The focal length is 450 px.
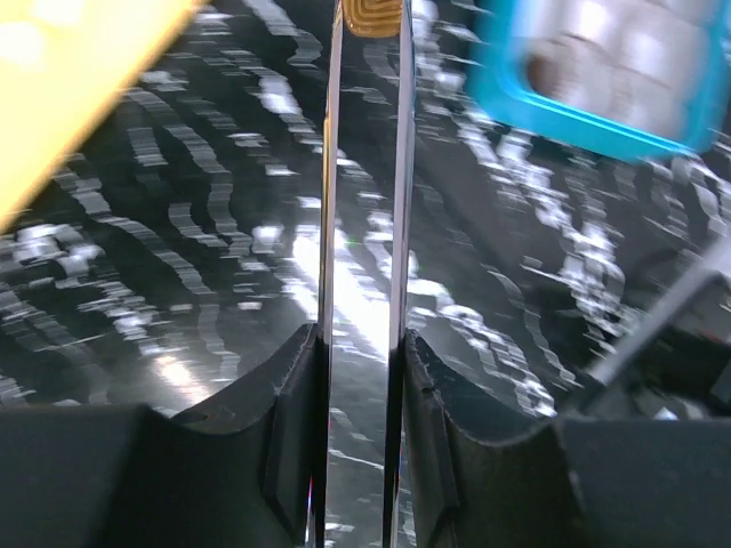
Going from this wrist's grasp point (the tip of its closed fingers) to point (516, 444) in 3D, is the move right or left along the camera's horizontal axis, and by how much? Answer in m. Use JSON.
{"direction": "right", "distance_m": 0.016}

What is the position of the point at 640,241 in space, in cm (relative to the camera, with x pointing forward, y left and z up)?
(41.6, -25.8, 3.5)

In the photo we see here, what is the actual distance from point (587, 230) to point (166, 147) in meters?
0.36

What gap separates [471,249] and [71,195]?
30.0cm

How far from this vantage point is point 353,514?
0.37 meters

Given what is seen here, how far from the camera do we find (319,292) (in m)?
0.34

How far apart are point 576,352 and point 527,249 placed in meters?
0.11

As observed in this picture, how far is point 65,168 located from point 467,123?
29.8 centimetres

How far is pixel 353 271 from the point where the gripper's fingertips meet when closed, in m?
0.20

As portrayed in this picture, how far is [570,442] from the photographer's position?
0.04 metres

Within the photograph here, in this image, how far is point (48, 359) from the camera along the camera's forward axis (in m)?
0.31

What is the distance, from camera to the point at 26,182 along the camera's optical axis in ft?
0.94

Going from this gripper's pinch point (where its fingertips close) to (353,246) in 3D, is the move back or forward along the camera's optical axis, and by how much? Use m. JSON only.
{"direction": "forward", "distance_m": 0.201}

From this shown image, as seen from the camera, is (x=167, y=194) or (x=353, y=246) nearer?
(x=167, y=194)

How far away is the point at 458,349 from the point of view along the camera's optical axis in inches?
15.00

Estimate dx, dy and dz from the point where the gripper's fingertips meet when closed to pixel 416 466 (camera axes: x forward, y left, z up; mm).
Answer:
(-42, -14, -26)

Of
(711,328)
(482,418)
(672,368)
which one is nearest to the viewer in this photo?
(482,418)

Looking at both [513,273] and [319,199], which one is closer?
[319,199]

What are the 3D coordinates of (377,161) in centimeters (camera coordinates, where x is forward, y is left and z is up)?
(34.9, -0.8, 9.1)

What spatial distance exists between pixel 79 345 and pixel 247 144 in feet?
0.61

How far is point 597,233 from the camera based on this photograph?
0.40 m

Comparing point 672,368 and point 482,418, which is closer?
point 482,418

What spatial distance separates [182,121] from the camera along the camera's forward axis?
313 mm

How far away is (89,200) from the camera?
11.92 inches

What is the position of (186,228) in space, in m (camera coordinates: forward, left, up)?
(0.320, 0.130, 0.036)

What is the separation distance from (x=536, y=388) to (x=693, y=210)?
0.23 metres

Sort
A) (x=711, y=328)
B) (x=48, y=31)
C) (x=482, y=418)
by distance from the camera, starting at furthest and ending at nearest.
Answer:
(x=711, y=328)
(x=48, y=31)
(x=482, y=418)
